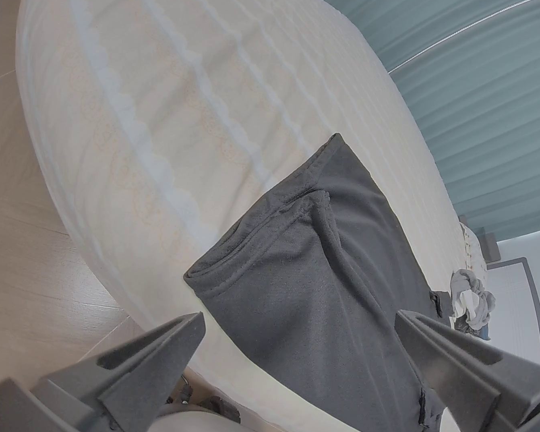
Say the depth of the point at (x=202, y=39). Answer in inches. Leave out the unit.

6.8

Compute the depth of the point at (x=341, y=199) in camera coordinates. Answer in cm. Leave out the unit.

23.1

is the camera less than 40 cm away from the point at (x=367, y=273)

yes

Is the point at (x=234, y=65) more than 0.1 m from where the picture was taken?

yes

